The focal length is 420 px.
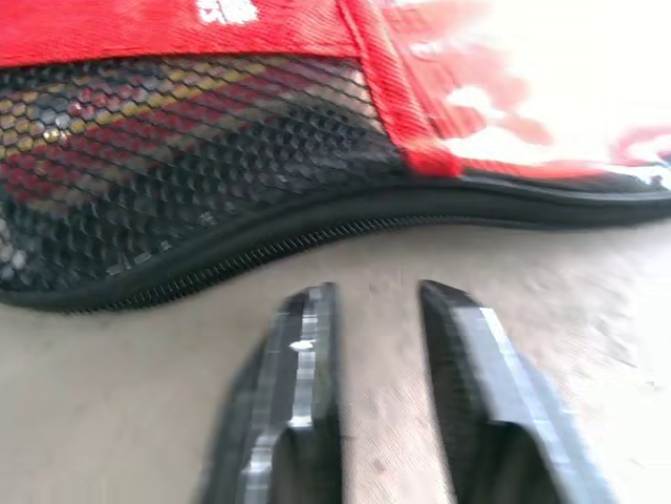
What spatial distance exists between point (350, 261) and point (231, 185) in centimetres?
3.9

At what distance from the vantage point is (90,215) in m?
0.12

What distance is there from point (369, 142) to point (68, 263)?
0.09 meters

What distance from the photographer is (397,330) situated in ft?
0.35

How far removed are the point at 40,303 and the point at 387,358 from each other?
0.309 feet

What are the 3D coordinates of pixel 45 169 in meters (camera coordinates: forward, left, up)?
(0.115, 0.080, 0.023)

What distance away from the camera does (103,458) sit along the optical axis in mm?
96

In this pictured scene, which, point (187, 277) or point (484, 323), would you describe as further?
point (187, 277)

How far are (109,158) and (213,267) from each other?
4.3 cm

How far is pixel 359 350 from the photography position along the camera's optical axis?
10.4 centimetres

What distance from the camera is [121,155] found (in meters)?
0.12

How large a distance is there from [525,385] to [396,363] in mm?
44

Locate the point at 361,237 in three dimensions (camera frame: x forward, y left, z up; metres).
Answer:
(0.117, -0.009, 0.004)

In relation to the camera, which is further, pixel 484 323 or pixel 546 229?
pixel 546 229

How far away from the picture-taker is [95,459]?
0.10 m

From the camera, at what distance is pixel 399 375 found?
0.327ft

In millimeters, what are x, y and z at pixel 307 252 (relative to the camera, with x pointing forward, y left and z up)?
(116, 6, 0)

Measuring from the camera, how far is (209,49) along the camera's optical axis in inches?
4.68

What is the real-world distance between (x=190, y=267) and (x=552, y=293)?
99mm

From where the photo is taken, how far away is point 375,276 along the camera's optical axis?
4.45 inches
